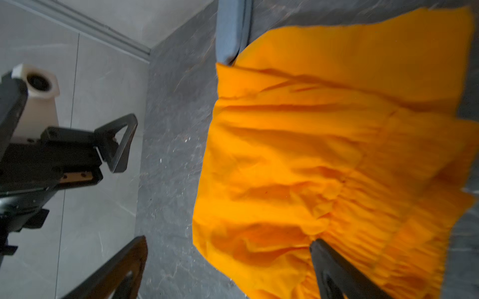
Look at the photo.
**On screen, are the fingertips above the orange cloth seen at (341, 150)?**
No.

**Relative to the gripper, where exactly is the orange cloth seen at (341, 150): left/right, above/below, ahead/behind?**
10.0 centimetres to the right, 2.2 centimetres up, 6.7 centimetres forward.

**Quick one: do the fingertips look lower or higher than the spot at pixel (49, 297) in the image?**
Higher.

